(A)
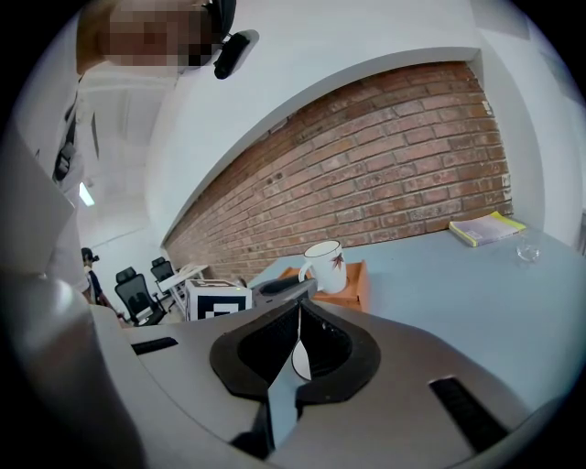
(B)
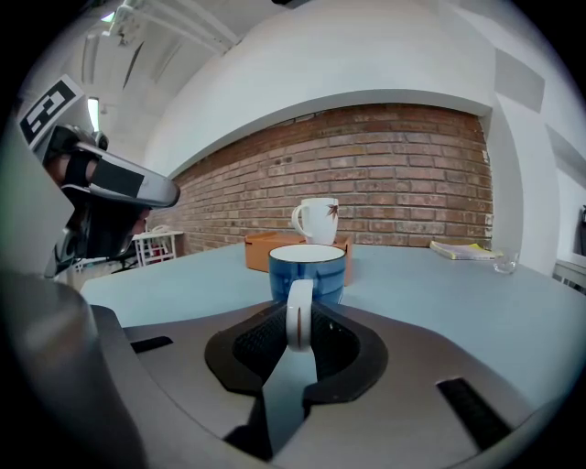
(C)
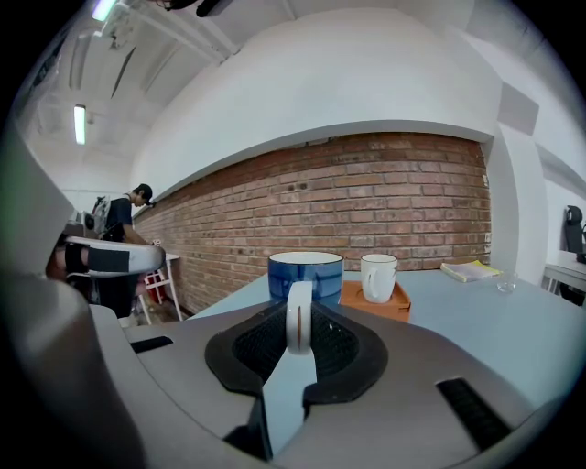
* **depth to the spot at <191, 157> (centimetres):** 84
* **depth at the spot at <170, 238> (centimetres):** 127
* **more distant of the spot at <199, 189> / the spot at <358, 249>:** spot at <199, 189>
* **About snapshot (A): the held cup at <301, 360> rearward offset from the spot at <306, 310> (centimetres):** 11
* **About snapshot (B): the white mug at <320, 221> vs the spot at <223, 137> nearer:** white mug at <320, 221>
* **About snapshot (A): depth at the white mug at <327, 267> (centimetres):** 24
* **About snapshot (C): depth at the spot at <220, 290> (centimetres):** 99
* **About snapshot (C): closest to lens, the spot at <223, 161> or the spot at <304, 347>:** spot at <304, 347>
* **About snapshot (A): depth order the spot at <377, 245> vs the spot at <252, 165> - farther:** spot at <252, 165>
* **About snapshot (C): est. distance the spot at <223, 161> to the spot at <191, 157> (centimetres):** 41
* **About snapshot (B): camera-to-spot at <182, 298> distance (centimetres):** 19
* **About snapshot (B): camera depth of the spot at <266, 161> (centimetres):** 76
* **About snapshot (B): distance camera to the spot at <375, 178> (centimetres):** 53
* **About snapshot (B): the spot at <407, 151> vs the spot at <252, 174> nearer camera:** spot at <407, 151>
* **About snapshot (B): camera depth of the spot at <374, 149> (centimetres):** 52
